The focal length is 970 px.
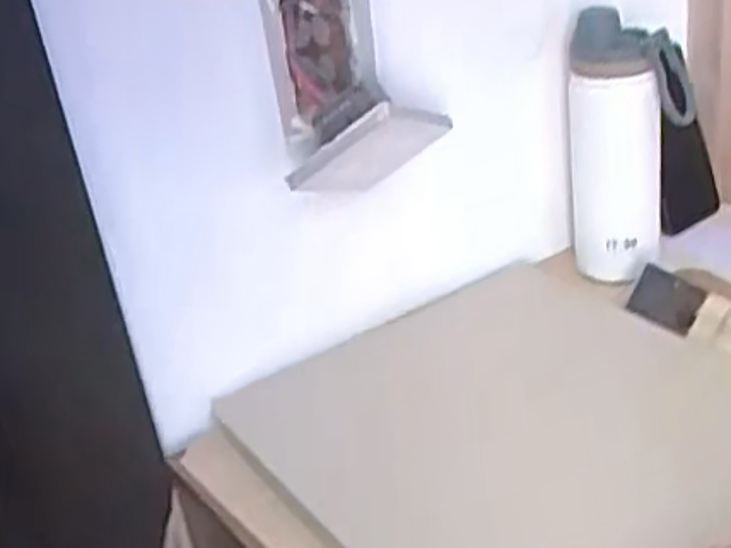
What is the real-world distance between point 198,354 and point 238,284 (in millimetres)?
158

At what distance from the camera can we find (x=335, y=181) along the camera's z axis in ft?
2.40

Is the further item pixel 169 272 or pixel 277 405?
pixel 169 272

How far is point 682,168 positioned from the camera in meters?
0.88

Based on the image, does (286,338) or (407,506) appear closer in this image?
(407,506)

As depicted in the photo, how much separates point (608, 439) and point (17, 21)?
551 millimetres

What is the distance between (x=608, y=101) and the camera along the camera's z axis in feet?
2.66

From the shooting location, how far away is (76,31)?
583 mm

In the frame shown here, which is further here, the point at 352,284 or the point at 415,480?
the point at 352,284

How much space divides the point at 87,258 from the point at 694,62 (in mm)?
664

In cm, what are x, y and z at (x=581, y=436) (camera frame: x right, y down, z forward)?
(18.2, 13.7, 81.0)

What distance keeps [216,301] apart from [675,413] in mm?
476

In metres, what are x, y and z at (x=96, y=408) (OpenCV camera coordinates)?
(-0.184, 0.093, 0.668)

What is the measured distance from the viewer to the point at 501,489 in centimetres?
82.0

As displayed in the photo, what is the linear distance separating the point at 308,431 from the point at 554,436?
20.8 cm

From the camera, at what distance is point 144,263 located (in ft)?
3.36

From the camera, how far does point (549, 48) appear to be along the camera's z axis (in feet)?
3.13

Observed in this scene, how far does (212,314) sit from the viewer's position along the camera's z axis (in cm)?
103.0

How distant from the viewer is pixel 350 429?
78.9 centimetres

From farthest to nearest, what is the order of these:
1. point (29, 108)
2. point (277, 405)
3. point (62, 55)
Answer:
1. point (277, 405)
2. point (62, 55)
3. point (29, 108)

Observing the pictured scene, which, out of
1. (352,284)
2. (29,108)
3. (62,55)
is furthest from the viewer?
(352,284)

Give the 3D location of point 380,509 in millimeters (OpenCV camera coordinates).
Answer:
(12, 197, 804)

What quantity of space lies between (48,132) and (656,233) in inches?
21.78
